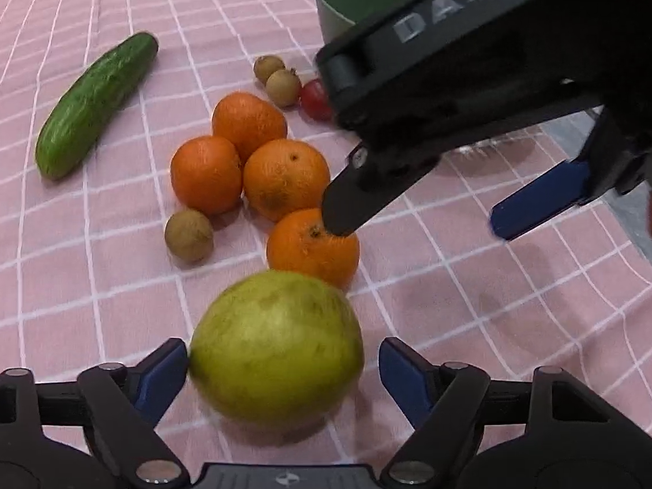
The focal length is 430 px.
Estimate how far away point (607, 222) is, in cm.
25.9
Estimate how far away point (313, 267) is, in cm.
19.6
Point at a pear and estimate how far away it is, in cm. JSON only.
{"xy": [277, 348], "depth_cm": 14.1}
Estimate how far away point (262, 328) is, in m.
0.144
